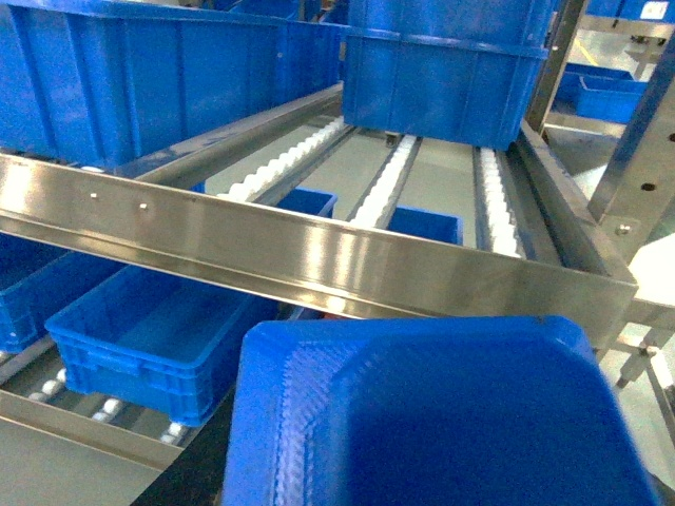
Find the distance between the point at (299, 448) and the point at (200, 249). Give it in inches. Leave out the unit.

15.3

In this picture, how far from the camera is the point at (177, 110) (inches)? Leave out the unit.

21.3

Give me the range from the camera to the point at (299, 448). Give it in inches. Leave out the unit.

2.5

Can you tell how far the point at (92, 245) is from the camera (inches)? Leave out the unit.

18.0

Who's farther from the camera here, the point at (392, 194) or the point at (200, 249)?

point at (392, 194)

